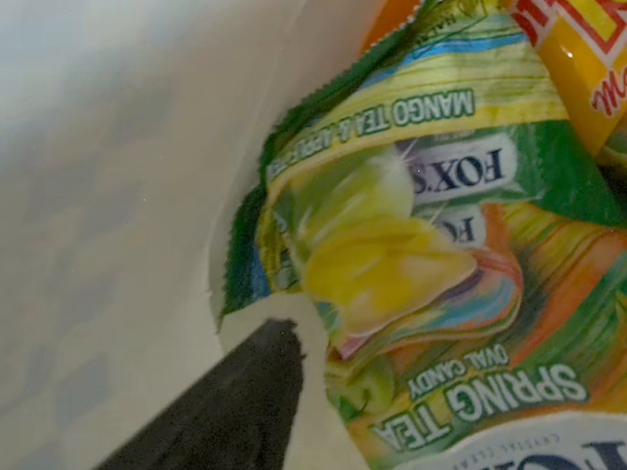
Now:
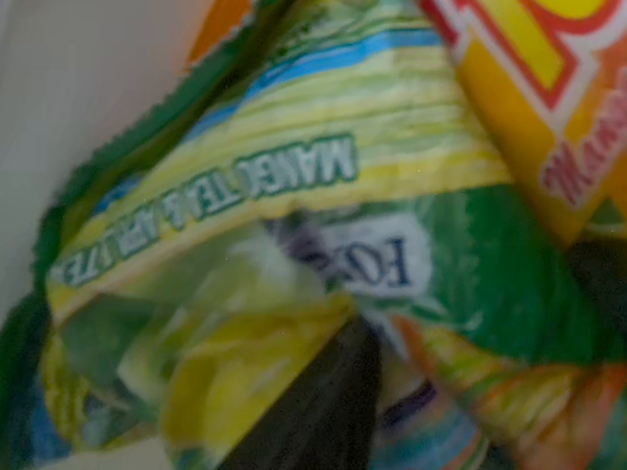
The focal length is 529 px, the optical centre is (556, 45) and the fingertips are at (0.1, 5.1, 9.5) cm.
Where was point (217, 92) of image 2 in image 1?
[378, 63]
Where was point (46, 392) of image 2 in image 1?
[259, 249]
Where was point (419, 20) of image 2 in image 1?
[511, 29]
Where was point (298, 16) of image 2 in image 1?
[436, 18]
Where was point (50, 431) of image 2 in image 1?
[262, 275]
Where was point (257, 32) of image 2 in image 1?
[413, 27]
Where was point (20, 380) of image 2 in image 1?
[246, 242]
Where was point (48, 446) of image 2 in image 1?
[260, 286]
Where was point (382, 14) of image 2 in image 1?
[487, 27]
